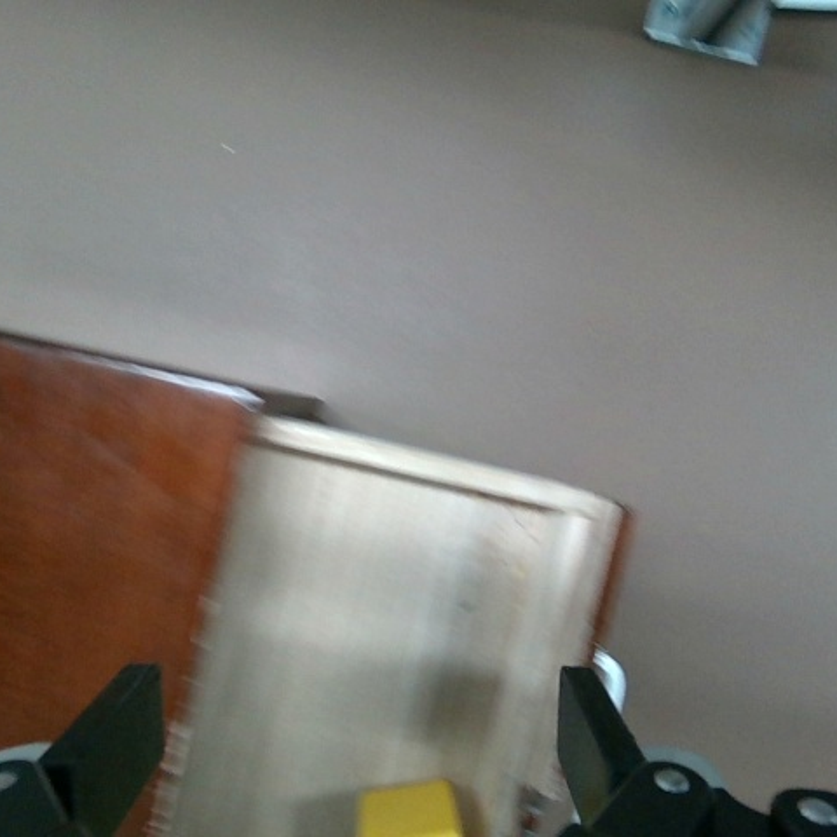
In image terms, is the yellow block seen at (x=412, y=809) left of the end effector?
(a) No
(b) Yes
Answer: (a) No
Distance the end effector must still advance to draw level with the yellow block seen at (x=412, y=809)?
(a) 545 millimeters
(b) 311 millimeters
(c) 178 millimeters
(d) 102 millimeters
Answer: (c) 178 millimeters
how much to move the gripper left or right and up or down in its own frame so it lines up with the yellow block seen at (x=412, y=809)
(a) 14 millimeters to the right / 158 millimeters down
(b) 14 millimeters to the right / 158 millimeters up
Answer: (a) 14 millimeters to the right / 158 millimeters down
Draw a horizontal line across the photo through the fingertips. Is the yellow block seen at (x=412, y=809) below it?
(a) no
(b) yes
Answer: (b) yes
